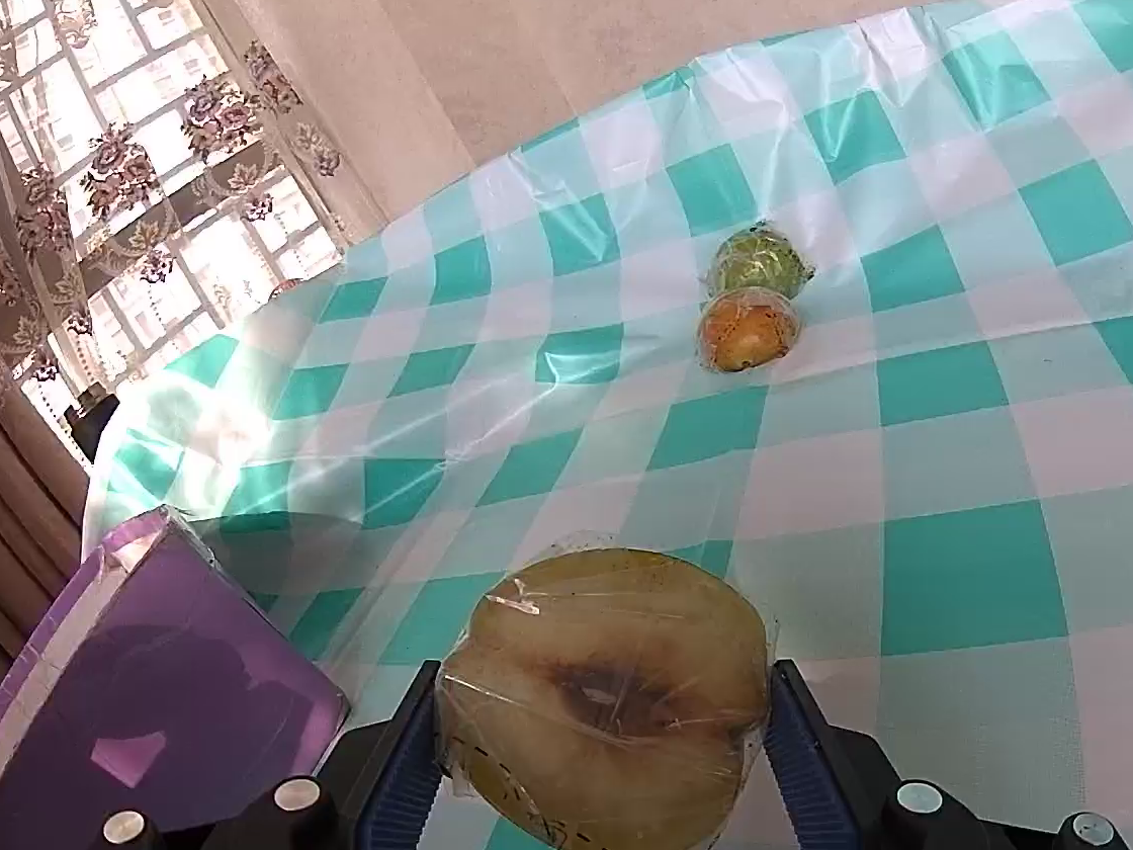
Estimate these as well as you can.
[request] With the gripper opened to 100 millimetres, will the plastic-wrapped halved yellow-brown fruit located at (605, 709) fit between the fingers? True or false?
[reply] True.
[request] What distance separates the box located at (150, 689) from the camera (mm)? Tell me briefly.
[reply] The depth is 181 millimetres.
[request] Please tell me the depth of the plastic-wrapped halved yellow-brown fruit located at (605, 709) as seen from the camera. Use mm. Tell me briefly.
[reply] Somewhere near 106 millimetres.
